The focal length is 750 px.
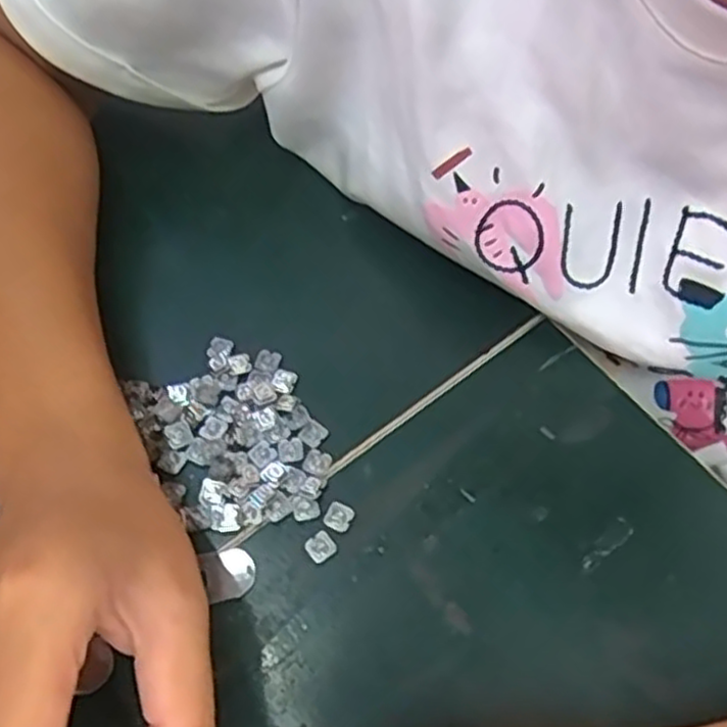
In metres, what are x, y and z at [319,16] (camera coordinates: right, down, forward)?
(-0.017, -0.135, 0.289)

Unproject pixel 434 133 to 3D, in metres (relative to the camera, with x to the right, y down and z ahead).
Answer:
(0.027, -0.086, 0.279)

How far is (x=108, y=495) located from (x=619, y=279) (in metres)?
0.21

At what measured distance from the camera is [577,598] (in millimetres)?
281

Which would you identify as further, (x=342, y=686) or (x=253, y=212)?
(x=253, y=212)

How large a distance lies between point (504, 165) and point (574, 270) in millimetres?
52

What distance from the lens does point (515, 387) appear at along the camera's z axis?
12.68 inches

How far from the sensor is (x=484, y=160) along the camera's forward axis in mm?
281

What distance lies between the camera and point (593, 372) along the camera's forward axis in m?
0.32

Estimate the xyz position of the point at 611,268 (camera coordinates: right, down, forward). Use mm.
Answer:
(99, -38, 297)

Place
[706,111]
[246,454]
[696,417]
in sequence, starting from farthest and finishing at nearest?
[696,417] > [246,454] > [706,111]

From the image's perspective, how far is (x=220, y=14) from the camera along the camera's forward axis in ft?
1.01

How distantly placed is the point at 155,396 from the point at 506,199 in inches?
6.49

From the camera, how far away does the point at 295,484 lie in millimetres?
301

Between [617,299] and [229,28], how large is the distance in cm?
19.9

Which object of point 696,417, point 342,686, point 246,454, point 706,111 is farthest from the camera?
point 696,417

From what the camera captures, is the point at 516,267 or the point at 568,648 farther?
the point at 516,267

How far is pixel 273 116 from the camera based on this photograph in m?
0.36

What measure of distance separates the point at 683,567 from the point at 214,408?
0.20 metres

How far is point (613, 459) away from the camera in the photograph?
304mm

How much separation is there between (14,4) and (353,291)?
186mm

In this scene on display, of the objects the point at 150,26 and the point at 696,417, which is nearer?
the point at 150,26

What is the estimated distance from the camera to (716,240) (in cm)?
26.8
